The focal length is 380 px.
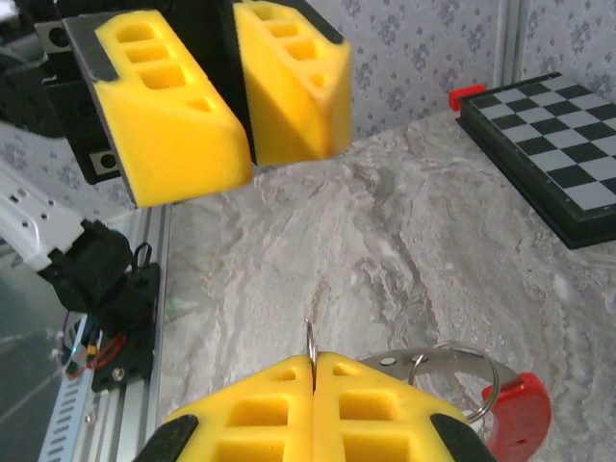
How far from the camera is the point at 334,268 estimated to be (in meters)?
0.493

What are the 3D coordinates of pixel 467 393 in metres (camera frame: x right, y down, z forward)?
(0.143, 0.147, 0.338)

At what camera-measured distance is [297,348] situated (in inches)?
16.33

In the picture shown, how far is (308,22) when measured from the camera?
0.120m

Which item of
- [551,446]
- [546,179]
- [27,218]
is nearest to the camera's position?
[551,446]

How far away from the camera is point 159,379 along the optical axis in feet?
1.409

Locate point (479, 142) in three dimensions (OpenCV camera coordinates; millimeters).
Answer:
(279, -145, 613)

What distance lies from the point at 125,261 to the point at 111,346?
0.114m

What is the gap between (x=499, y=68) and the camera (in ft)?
2.503

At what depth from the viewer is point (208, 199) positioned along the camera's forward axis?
696 mm

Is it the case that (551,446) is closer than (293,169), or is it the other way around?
(551,446)

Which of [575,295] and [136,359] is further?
[136,359]

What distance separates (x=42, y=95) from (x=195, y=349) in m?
0.322

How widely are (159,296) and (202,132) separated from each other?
0.496 metres

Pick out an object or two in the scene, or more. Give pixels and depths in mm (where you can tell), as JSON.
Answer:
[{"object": "marbled bench", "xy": [385, 242], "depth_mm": 505}, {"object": "keyring", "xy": [517, 416]}]

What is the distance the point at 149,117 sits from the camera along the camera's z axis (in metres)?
0.086

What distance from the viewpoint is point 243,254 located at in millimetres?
557

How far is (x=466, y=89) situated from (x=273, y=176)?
399mm
